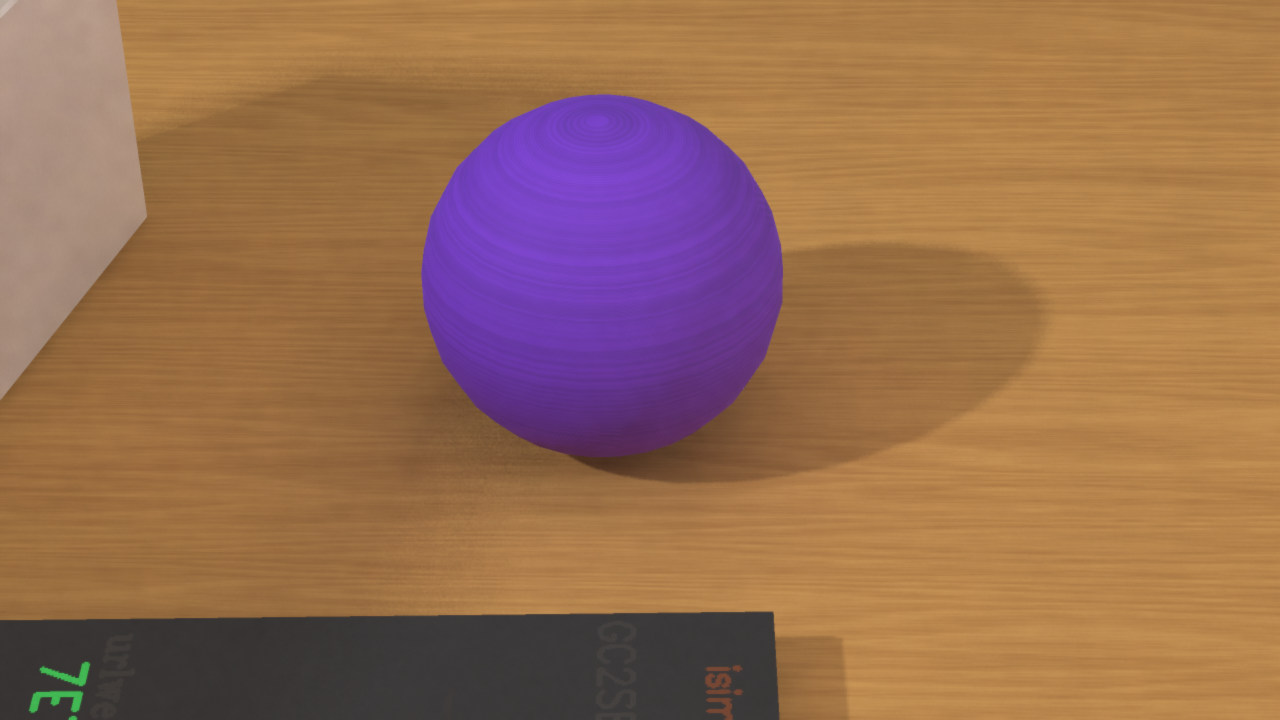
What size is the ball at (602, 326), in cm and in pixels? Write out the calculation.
Real span ≈ 6.5 cm
Opposite edges: (602, 95), (602, 456)
Span in pixels = 456 − 95 = 361 px
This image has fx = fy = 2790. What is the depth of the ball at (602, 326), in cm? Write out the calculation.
Distance from the camera = focal length × real span / span in pixels = 2790 × 6.5 / 361 = 50.2 cm
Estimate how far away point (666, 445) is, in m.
0.514
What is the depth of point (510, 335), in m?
0.489
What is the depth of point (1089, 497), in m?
0.514
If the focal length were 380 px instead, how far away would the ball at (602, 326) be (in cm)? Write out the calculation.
Distance from the camera = focal length × real span / span in pixels = 380 × 6.5 / 361 = 6.8 cm
